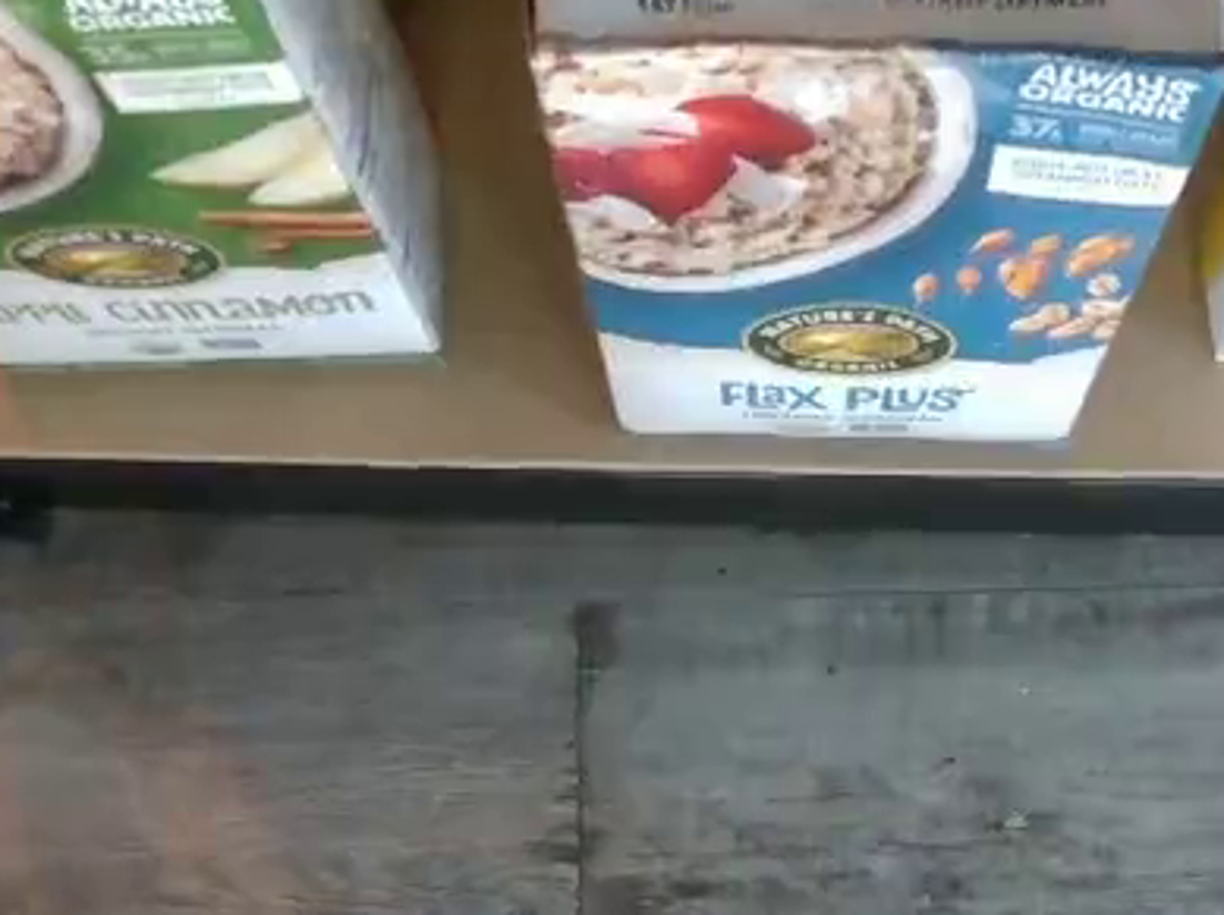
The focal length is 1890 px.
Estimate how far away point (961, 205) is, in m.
0.388
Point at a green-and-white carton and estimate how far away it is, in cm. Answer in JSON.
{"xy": [114, 158], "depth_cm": 40.5}
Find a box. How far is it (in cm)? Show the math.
Pixel: (863, 196)
Endpoints: (558, 172), (1187, 172)
Apparent size = 1187 - 558 = 629 px
Real size ~ 12.2 cm
Depth = focal length * real size / apparent size = 1890 * 12.2 / 629 = 36.7 cm
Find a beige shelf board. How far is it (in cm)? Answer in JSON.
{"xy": [514, 394], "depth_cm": 53.6}
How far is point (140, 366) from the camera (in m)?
0.533
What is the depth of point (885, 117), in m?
0.360
